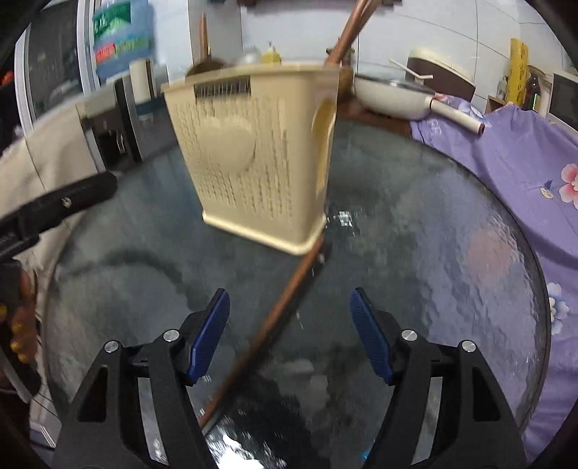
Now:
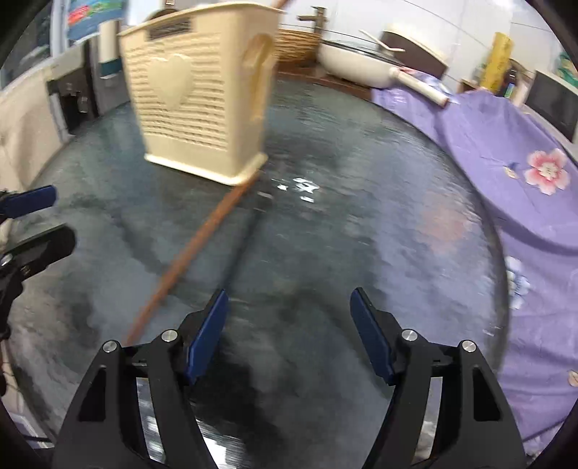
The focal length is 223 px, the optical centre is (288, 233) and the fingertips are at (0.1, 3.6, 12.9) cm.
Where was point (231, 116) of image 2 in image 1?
[297, 186]
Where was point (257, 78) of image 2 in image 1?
[321, 144]
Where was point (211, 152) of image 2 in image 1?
[275, 220]
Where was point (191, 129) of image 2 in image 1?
[252, 196]
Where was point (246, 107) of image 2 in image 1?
[312, 175]
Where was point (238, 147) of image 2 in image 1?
[305, 216]
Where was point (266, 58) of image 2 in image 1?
[329, 122]
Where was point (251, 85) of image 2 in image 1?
[317, 153]
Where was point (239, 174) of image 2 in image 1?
[305, 241]
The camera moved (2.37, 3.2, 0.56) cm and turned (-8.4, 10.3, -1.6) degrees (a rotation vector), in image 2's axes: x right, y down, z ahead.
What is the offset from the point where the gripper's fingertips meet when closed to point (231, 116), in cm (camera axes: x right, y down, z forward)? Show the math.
In image 1: (297, 186)
Lens distortion: too large to triangulate
Depth ≈ 14.9 cm
Right of the camera ≈ -4.4 cm
Down from the camera ≈ -8.9 cm
Offset = (right, down, depth) − fingertips = (-4.4, -8.9, 14.9) − (0.1, 3.6, 12.9) = (-4.5, -12.5, 2.0) cm
Would closing now pinch that exact spot? no
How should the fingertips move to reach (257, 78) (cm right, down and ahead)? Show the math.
In image 1: (321, 144)
Lens distortion: too large to triangulate
Depth ≈ 14.5 cm
Right of the camera ≈ -2.5 cm
Down from the camera ≈ -12.3 cm
Offset = (right, down, depth) − fingertips = (-2.5, -12.3, 14.5) − (0.1, 3.6, 12.9) = (-2.6, -15.9, 1.6) cm
Would closing now pinch that exact spot? no
